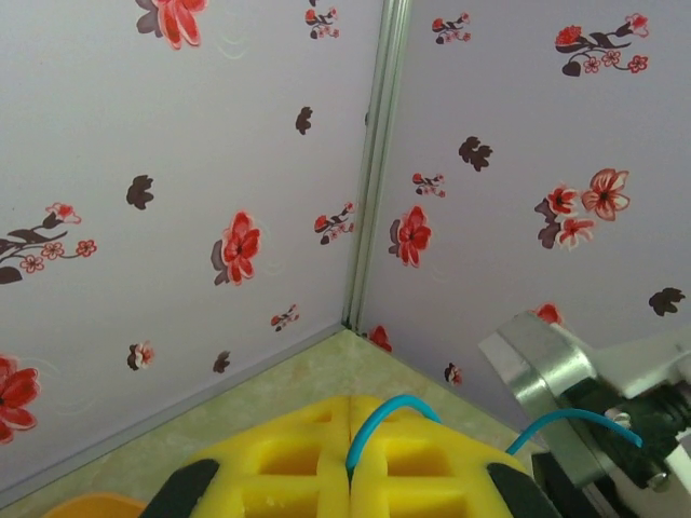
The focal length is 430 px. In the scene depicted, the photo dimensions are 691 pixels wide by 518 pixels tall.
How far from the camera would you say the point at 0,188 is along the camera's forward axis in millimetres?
405

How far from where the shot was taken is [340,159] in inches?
29.44

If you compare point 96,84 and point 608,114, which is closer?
point 96,84

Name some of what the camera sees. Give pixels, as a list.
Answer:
- blue cable (394,399)

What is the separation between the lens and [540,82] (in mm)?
595

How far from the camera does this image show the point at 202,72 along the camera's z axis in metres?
0.512

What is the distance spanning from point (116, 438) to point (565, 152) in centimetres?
74.2

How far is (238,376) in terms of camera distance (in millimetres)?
721

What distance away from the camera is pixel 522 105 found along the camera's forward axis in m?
0.617

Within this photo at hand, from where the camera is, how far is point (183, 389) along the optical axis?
0.658 metres

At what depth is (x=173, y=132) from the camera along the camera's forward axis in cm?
51.0

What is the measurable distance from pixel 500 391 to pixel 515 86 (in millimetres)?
503

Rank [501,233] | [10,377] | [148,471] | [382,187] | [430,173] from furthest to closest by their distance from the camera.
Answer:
[382,187], [430,173], [501,233], [148,471], [10,377]

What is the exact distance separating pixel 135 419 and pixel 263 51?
1.797ft

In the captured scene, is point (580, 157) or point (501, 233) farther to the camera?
point (501, 233)

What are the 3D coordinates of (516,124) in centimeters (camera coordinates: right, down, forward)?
(25.5, -20.0, 62.8)

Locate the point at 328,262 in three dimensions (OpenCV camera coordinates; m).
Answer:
(-0.033, 0.008, 0.823)

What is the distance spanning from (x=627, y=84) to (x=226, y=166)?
0.532 metres
